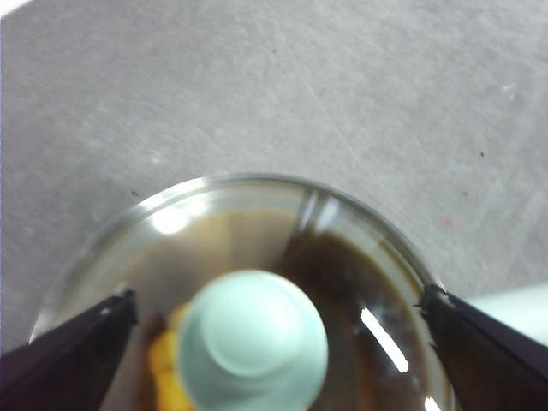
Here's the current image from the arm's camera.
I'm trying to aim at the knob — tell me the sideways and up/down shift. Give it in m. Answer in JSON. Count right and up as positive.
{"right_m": -0.008, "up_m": -0.001}
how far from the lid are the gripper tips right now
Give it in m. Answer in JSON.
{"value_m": 0.049}
